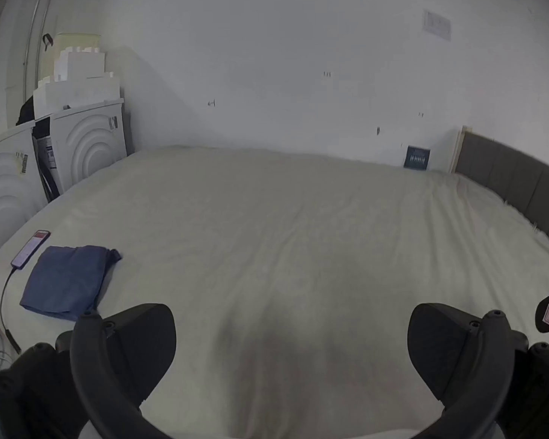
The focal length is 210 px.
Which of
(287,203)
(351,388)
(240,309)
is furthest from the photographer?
(287,203)

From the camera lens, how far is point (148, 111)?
1.141m

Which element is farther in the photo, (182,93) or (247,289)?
(182,93)

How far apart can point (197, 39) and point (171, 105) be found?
17.02 inches

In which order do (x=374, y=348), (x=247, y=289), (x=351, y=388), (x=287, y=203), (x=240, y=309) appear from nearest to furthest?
(x=351, y=388) → (x=374, y=348) → (x=240, y=309) → (x=247, y=289) → (x=287, y=203)

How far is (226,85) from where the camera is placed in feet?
3.405

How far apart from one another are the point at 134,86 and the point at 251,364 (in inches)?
63.48

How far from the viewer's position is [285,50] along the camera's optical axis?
0.910 metres

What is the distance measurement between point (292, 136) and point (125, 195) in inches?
35.68

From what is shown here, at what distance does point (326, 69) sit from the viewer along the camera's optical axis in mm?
942

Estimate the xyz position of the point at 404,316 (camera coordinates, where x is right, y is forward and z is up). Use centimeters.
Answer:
(20.9, 28.7, -16.5)

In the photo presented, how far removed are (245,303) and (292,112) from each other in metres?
1.064

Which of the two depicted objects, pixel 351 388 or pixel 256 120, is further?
pixel 256 120

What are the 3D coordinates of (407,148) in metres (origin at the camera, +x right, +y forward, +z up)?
(0.821, 1.104, 0.431)

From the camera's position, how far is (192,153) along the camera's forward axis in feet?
3.373

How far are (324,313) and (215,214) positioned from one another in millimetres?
359

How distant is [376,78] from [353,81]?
0.137m

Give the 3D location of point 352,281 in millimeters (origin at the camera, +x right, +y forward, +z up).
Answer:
(138, 359, -114)

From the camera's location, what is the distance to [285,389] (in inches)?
8.27

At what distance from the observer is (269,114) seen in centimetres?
110.5

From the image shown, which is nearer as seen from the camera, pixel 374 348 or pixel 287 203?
pixel 374 348

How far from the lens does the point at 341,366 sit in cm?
23.2

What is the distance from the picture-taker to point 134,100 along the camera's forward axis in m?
1.103
